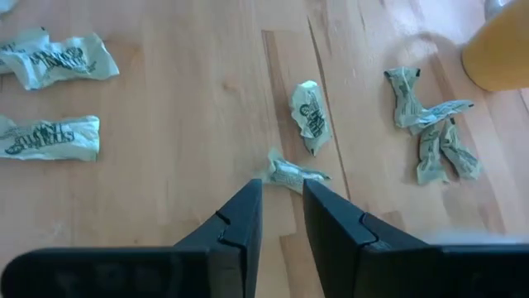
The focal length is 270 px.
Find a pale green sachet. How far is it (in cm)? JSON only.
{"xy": [64, 139], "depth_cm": 15.1}
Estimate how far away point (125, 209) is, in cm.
15.8
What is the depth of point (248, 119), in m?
0.19
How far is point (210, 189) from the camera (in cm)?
17.3
